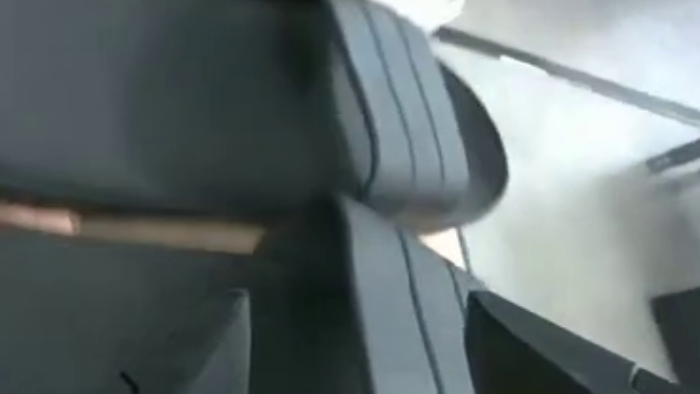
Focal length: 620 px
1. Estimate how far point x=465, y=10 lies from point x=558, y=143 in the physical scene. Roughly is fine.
A string stretched from point x=558, y=143 to point x=465, y=10 would measure 0.6 metres.
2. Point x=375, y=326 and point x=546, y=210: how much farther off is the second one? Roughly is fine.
Along the optical axis, point x=546, y=210 is offset behind point x=375, y=326 by 2.1 metres.
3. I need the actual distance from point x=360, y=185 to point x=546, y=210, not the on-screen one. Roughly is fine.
Point x=546, y=210 lies at a distance from point x=360, y=185 of about 2.1 metres.
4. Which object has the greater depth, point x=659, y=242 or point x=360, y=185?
When point x=659, y=242 and point x=360, y=185 are compared by camera distance, the farther is point x=659, y=242.
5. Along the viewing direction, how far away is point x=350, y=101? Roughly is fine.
The range from the camera to point x=350, y=101 is 0.2 metres.
